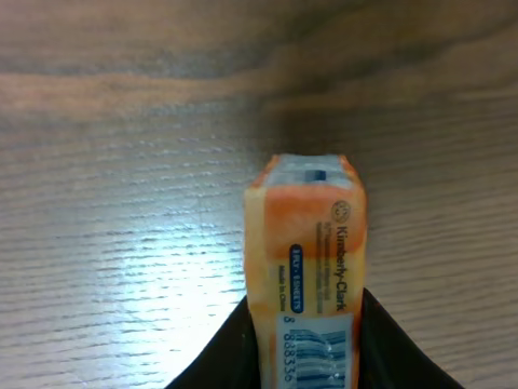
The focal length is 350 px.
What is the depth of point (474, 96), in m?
0.142
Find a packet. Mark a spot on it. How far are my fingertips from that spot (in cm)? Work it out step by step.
Where the fingertips would meet: at (298, 321), depth ≈ 9.5 cm
Packet: at (305, 200), depth ≈ 6.7 cm
Ahead = object depth − fingertip depth = 6.7 − 9.5 = -2.8 cm
Right of the fingertips ≈ 0.2 cm
Down from the fingertips ≈ -3.3 cm
Distance = √(ahead² + right² + down²) = √((-2.8)² + 0.2² + (-3.3)²) = 4.3 cm
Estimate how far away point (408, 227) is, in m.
0.152
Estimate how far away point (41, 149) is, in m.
0.134
